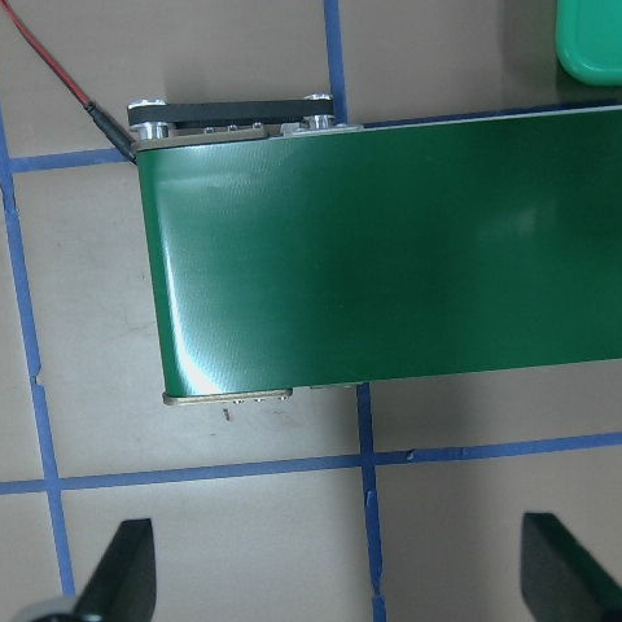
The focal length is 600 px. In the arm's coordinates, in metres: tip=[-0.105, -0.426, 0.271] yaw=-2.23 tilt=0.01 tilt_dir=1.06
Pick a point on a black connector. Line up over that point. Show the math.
Black connector: at (117, 135)
Going straight down, the gripper lands at: (313, 368)
Error right in the image ≈ -0.130 m
Error up in the image ≈ 0.153 m
Image right, in the arm's axes = (cos(yaw), sin(yaw)) = (cos(-2.23), sin(-2.23)) = (-0.612, -0.790)
Image up, in the arm's axes = (-sin(yaw), cos(yaw)) = (0.790, -0.612)
Move = error right × image right + error up × image up = -0.130 × (-0.612, -0.790) + 0.153 × (0.790, -0.612) = (0.200, 0.009) m
New position = tip + move = (-0.105, -0.426) + (0.200, 0.009) = (0.095, -0.417) m
Length of the move = √(0.200² + 0.009²) = 0.200 m
Lined up before moving (within 0.02 m)? 0.200 ≥ 0.02, so no
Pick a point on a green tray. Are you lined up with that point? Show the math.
Green tray: at (612, 42)
Going straight down, the gripper lands at: (313, 368)
Error right in the image ≈ 0.205 m
Error up in the image ≈ 0.204 m
Image right, in the arm's axes = (cos(yaw), sin(yaw)) = (cos(-2.23), sin(-2.23)) = (-0.612, -0.790)
Image up, in the arm's axes = (-sin(yaw), cos(yaw)) = (0.790, -0.612)
Move = error right × image right + error up × image up = 0.205 × (-0.612, -0.790) + 0.204 × (0.790, -0.612) = (0.036, -0.287) m
New position = tip + move = (-0.105, -0.426) + (0.036, -0.287) = (-0.069, -0.713) m
Length of the move = √(0.036² + (-0.287)²) = 0.289 m
Lined up (within 0.02 m)? 0.289 ≥ 0.02, so no
